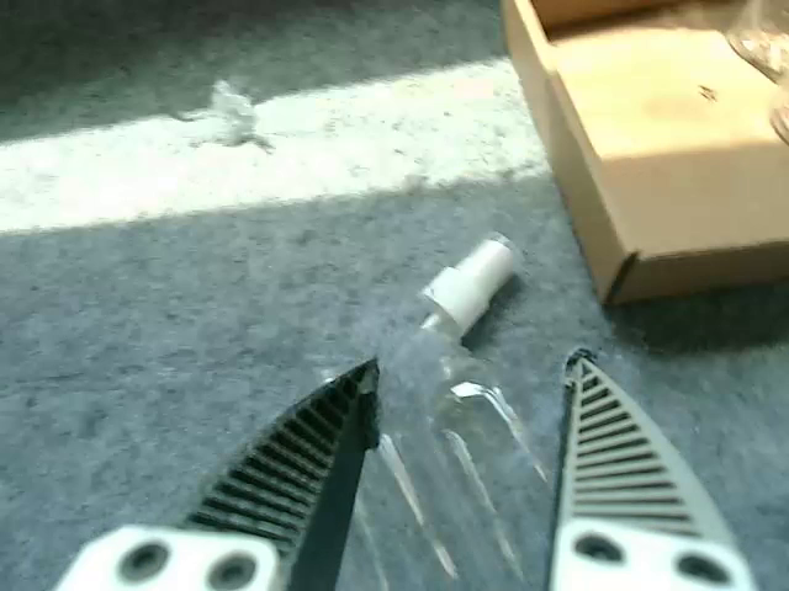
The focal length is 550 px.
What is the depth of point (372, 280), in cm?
24.1
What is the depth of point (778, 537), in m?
0.187
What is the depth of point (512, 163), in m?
0.257
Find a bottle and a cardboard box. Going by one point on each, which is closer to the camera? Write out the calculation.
Bottle: at (453, 470), depth: about 20.7 cm
Cardboard box: at (670, 159), depth: about 24.7 cm
Comparison: 20.7 < 24.7
Closer to the camera: bottle
